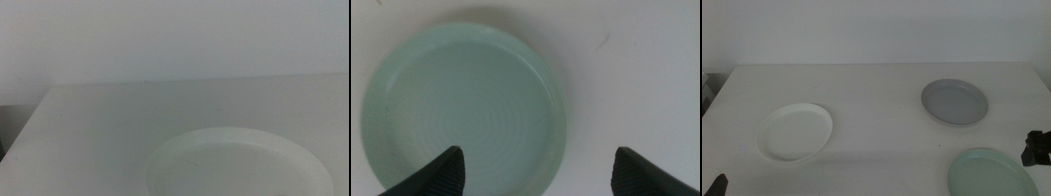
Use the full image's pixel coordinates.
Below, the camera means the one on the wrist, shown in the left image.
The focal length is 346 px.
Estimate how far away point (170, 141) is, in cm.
43.2
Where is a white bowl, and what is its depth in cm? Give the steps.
Pixel: (239, 182)
Opposite edges: (146, 184), (332, 184)
Size in the image = 332 - 146 = 186 px
Real size ≈ 18.8 cm
Distance = focal length * real size / size in the image = 346 * 18.8 / 186 = 35.0 cm
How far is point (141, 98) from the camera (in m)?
0.59
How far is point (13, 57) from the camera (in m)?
0.62
